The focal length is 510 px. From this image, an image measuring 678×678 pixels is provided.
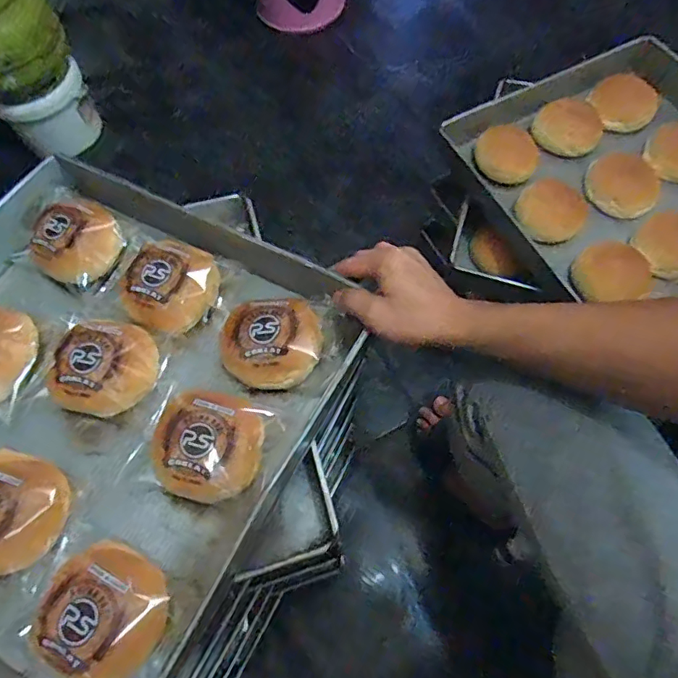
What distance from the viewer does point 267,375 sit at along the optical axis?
0.474 m

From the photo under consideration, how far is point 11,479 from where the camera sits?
0.420m

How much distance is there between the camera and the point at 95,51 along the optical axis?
1.264m

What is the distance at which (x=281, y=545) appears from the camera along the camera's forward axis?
0.489m

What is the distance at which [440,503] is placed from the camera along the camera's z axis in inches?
37.25

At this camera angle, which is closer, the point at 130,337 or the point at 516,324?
the point at 516,324

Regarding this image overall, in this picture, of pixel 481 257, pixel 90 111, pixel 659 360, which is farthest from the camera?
pixel 90 111

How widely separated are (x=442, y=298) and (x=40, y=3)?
1.206 m

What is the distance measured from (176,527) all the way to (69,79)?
1.218 metres

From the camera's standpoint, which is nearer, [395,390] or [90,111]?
[395,390]

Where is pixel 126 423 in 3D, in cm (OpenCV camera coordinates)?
(-20.1, 8.0, 48.5)

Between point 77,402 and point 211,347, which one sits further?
point 211,347

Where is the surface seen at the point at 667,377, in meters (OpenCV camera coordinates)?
(0.223, 0.026, 0.348)

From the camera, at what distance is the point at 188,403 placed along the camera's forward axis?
45.1 centimetres

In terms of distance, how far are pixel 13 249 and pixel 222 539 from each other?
1.295ft

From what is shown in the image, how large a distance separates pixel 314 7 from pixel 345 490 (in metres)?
1.325

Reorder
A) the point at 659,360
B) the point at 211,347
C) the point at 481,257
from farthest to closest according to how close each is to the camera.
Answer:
the point at 481,257, the point at 211,347, the point at 659,360

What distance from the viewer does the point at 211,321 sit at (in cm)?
52.2

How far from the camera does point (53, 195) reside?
0.578 meters

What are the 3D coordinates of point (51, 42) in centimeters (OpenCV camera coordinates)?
(-64.3, -66.4, 115.0)

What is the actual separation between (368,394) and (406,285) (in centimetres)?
56.5

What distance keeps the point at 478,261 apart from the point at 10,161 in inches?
47.46

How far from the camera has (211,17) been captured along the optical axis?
147.9 cm
